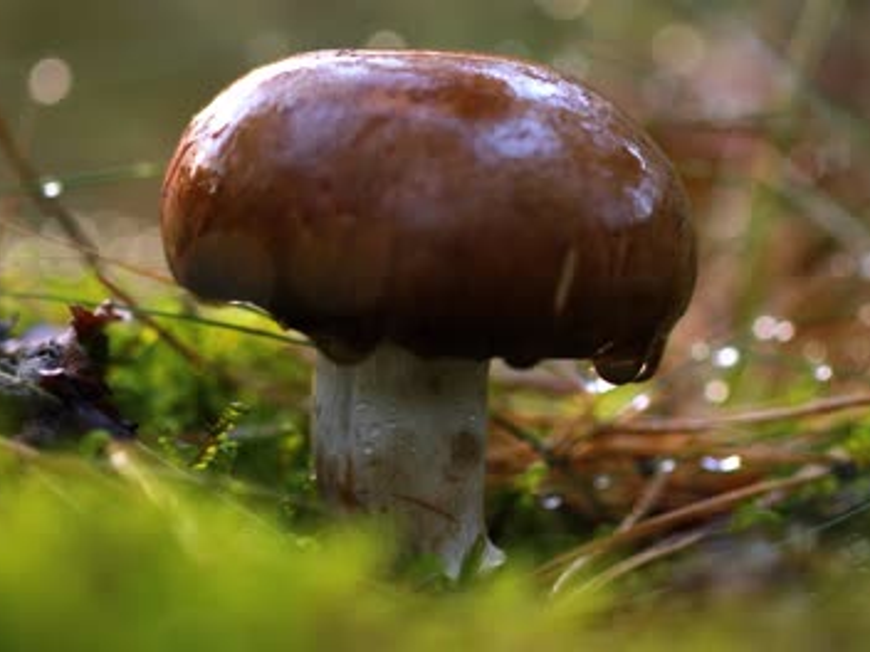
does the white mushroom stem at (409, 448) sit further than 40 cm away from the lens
No

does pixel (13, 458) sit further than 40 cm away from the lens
No

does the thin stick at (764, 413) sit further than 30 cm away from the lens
No

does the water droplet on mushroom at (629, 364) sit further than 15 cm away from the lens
Yes

